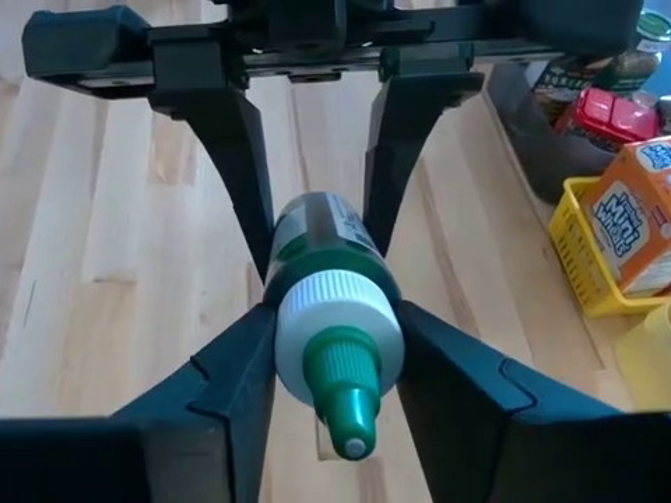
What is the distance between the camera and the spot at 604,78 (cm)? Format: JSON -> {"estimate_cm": 44.3}
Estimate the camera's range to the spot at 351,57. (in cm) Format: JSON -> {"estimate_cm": 15.2}
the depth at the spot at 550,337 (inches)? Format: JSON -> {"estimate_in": 14.9}
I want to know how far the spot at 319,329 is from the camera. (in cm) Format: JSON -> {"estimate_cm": 9.1}
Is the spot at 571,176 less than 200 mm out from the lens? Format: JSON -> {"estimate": false}
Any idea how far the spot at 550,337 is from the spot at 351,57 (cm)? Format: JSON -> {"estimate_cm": 31.0}
